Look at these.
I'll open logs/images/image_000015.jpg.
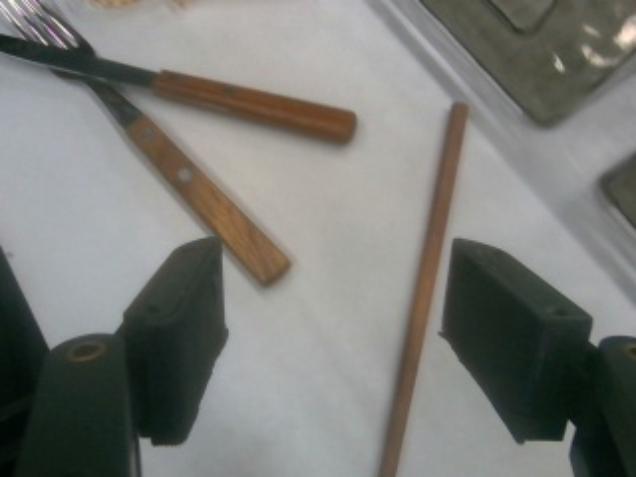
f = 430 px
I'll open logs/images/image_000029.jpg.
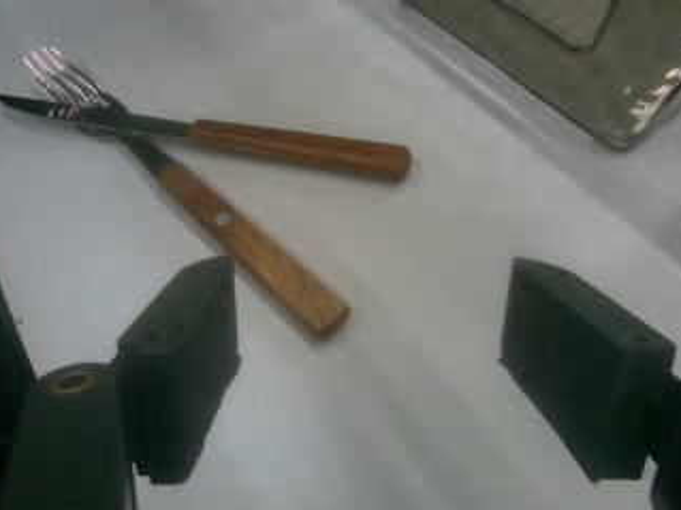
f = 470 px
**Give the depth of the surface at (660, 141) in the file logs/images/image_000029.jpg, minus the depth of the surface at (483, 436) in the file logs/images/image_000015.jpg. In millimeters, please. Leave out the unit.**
33

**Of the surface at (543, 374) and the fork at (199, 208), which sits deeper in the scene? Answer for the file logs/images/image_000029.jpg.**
fork at (199, 208)

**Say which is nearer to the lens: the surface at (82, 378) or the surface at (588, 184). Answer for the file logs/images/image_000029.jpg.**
surface at (82, 378)

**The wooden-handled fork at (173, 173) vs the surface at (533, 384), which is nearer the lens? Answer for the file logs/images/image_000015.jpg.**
surface at (533, 384)

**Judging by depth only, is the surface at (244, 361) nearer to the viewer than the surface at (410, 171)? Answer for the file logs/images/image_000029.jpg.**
Yes

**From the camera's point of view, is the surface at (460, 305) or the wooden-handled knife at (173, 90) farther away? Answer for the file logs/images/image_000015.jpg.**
wooden-handled knife at (173, 90)

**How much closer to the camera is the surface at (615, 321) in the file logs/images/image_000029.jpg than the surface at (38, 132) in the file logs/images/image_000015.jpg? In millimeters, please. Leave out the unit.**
131

